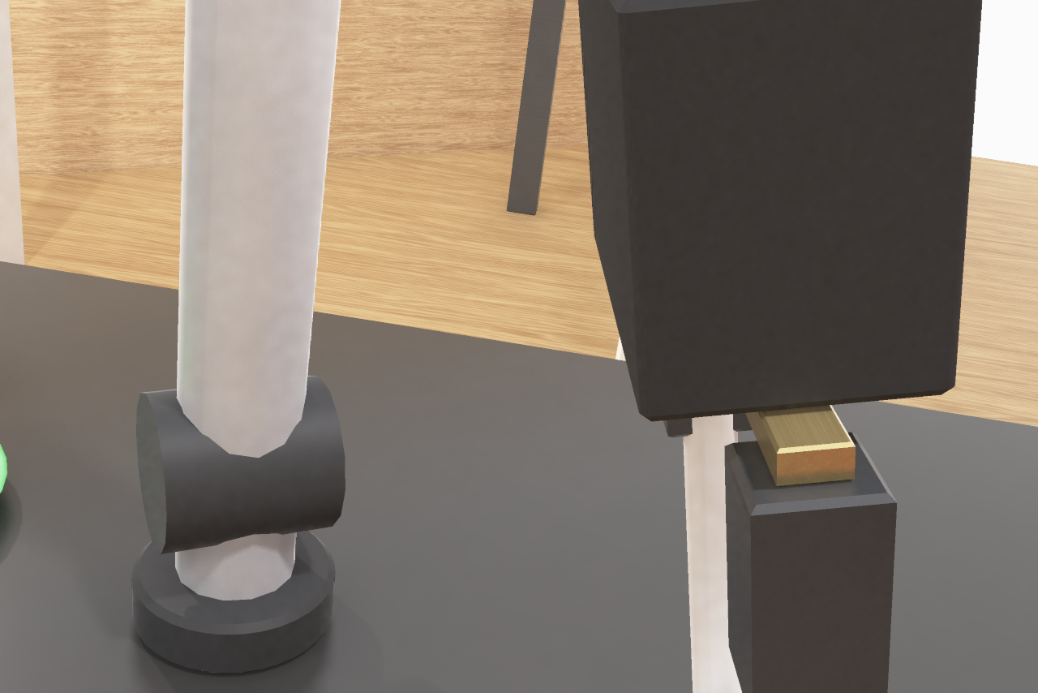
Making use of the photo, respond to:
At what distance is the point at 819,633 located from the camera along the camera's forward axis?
162mm

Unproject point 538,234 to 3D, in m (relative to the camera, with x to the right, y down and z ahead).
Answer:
(0.059, -0.332, 3.477)

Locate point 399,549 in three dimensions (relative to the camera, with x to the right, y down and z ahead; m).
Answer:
(-0.080, 0.137, 0.785)

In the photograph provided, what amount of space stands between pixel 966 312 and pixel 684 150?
3442 millimetres

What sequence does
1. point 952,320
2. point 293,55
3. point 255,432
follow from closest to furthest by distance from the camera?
point 952,320 → point 293,55 → point 255,432

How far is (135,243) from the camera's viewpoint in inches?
119.27

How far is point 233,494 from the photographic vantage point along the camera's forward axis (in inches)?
24.38

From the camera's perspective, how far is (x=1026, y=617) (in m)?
0.805

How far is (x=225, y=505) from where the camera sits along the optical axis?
61.8 cm

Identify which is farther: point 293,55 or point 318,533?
point 318,533

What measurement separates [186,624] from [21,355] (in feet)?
1.362

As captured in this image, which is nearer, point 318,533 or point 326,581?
point 326,581

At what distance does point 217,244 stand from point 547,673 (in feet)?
1.054

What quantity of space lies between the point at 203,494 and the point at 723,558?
411 mm

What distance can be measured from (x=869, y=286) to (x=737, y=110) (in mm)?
31

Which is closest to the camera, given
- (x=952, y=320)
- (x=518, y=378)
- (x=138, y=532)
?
(x=952, y=320)

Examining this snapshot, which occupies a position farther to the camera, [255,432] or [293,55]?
[255,432]

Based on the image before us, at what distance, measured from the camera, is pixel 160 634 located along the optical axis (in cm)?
65.3

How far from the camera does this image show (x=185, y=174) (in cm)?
55.9

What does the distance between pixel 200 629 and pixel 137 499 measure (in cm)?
18.6

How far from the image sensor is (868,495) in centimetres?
15.4

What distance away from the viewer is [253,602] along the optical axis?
26.13 inches

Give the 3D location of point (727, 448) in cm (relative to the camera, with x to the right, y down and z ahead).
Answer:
(3.0, 1.5, 16.9)
